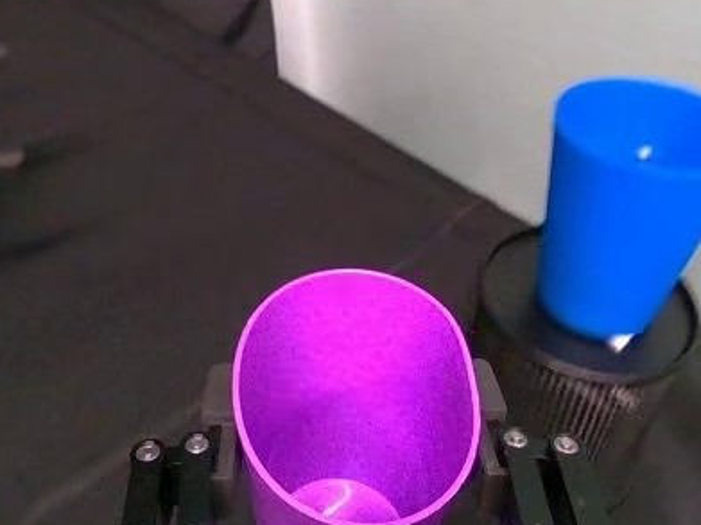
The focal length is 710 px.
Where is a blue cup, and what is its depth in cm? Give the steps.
Location: (640, 147)
Edge pixels: (545, 309), (682, 86)
Span in pixels = sqrt((682 - 545)^2 + (309 - 86)^2) = 262 px
Actual span: about 9.8 cm
Depth = focal length * actual span / span in pixels = 710 * 9.8 / 262 = 26.6 cm
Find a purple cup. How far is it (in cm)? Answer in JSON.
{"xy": [354, 380], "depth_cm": 17.5}
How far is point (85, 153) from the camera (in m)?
0.534
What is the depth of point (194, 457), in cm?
13.8
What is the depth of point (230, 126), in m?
0.565
